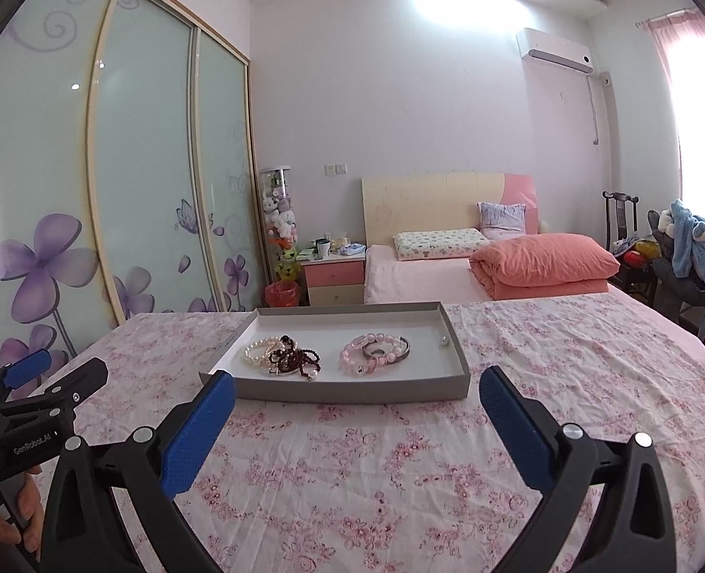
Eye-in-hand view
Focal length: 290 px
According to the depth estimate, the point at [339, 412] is 0.3 m from the camera.
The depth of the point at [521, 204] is 2.1 m.
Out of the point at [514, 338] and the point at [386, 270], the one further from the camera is the point at [386, 270].
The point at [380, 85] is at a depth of 2.0 m.
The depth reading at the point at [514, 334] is 0.4 m.
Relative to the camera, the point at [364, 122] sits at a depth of 2.1 m.
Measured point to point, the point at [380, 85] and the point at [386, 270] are 1.6 m apart.
